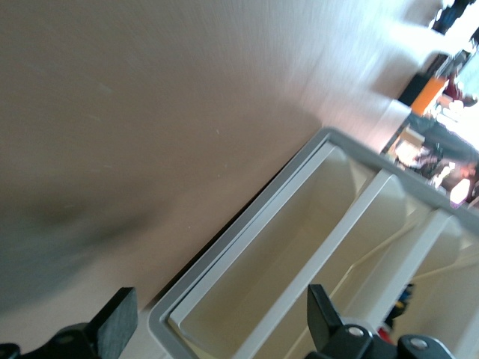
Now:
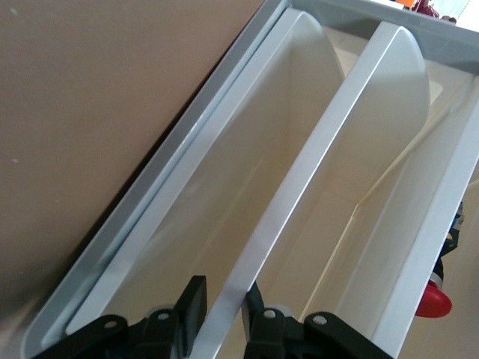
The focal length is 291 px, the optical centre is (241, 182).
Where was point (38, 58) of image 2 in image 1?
[213, 184]
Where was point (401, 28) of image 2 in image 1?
[393, 175]
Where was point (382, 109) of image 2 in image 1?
[377, 212]
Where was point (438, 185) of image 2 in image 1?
[396, 273]
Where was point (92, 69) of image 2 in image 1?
[227, 184]
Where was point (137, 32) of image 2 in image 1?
[249, 165]
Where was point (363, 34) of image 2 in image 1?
[370, 168]
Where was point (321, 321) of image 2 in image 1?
on the gripper
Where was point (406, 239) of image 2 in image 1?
[373, 301]
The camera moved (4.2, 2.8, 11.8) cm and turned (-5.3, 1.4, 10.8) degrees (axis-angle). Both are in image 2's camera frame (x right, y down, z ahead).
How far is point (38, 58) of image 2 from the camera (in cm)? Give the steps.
In image 1: (213, 184)
Lens distortion: small
Corrected for the turn = (213, 184) rotated by (5.3, -1.4, -10.8) degrees = (204, 163)
Parallax in x = 204 − 38 = 166 px
Pixels from centre = 204 − 241 = -37 px
Depth = (focal length × move right − pixels from centre × move ahead) ÷ parallax = (291 × 4.2 − (-37) × 11.8) ÷ 166 = (1222.2 − (-436.6)) ÷ 166 = 1658.8 ÷ 166 = 10.0 cm
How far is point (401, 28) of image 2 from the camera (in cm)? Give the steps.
In image 1: (393, 175)
Lens distortion: small
Corrected for the turn = (393, 175) rotated by (5.3, -1.4, -10.8) degrees = (379, 121)
Parallax in y = 121 − 28 = 93 px
Pixels from centre = 121 − 182 = -61 px
Depth = (focal length × move down − pixels from centre × move ahead) ÷ parallax = (291 × 2.8 − (-61) × 11.8) ÷ 93 = (814.8 − (-719.8)) ÷ 93 = 1534.6 ÷ 93 = 16.5 cm
